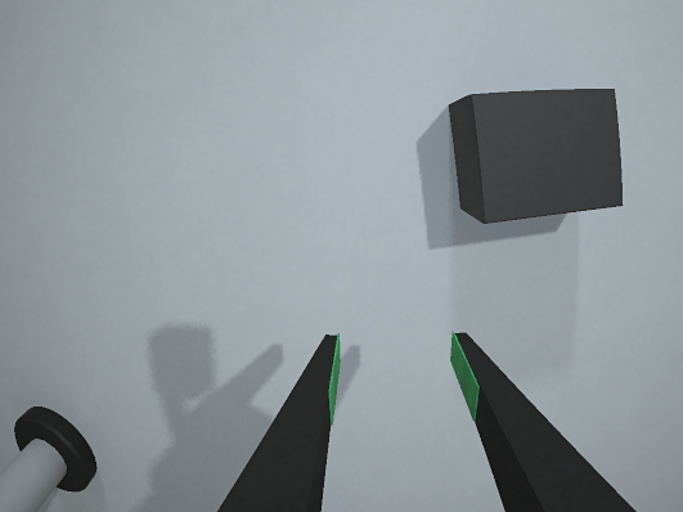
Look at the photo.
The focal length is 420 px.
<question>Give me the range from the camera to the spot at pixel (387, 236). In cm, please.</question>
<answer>25.1 cm</answer>
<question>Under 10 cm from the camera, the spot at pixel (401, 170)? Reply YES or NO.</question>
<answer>NO</answer>
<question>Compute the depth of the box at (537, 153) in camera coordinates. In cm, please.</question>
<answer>18.3 cm</answer>
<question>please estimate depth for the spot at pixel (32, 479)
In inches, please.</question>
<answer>10.0 in</answer>
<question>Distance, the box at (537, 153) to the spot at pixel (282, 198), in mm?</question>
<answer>145 mm</answer>
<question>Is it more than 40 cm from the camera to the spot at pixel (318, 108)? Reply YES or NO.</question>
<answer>NO</answer>
